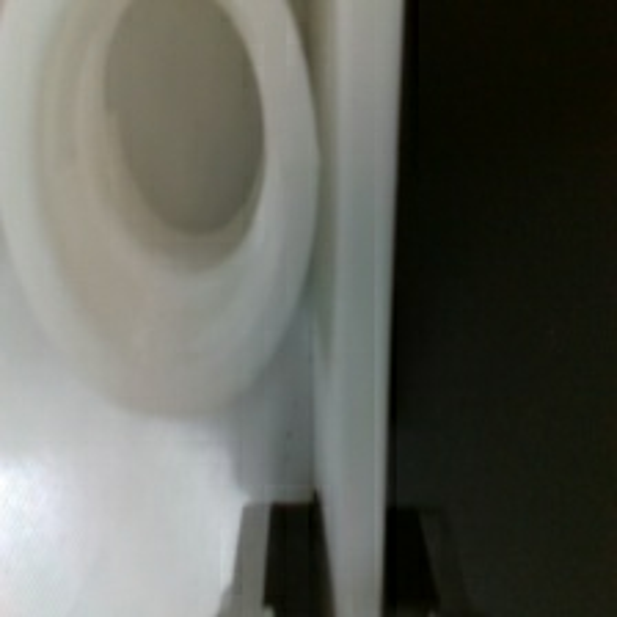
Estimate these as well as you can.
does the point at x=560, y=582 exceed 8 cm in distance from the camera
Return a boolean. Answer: True
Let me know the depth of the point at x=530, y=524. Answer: Approx. 11.7 cm.
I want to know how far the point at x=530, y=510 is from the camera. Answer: Approx. 11.6 cm.
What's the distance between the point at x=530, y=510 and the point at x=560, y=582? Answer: Approx. 1.9 cm.
